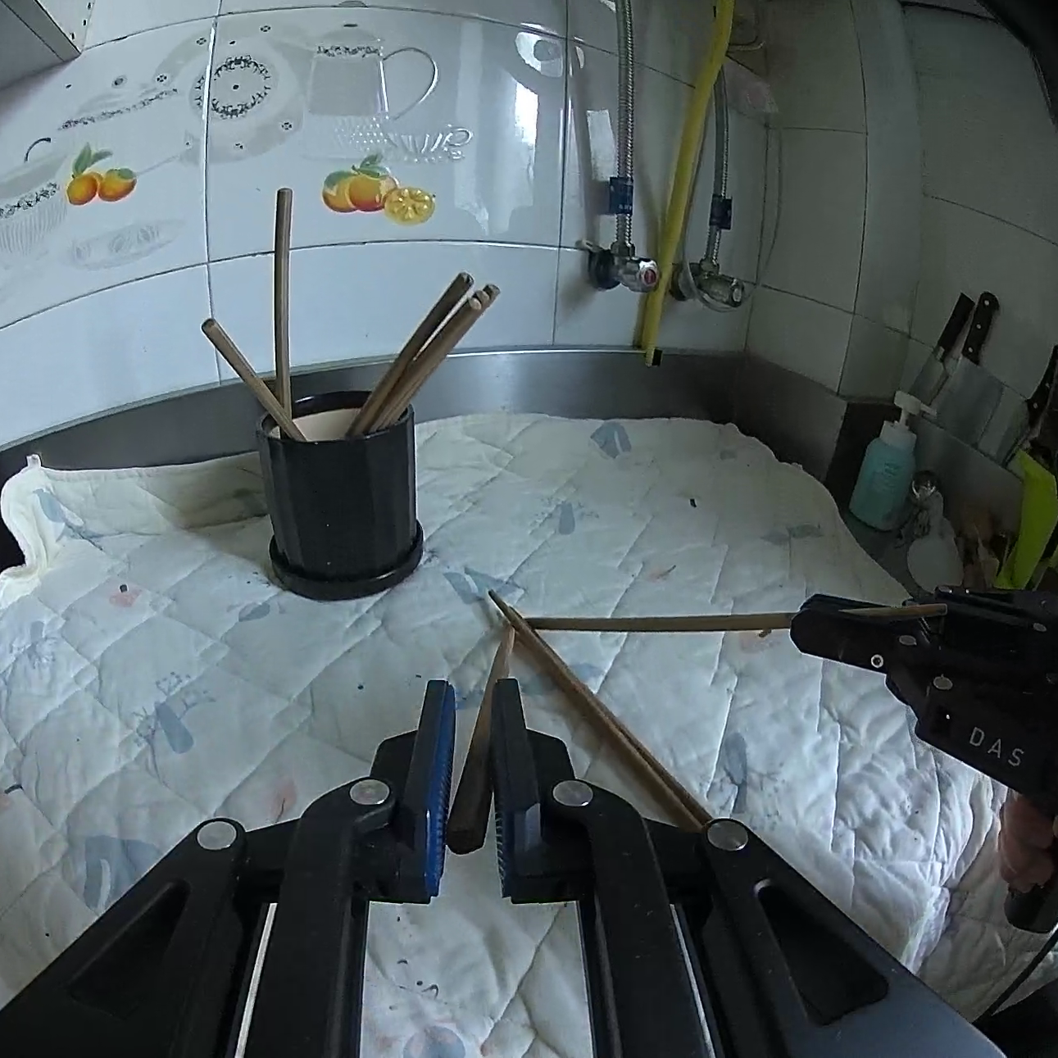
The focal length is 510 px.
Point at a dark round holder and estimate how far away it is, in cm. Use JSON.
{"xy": [341, 501], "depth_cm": 29.4}
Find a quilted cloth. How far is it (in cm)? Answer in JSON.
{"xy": [149, 689], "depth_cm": 24.6}
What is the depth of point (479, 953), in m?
0.151
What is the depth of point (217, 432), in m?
0.379
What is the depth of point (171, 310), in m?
0.326
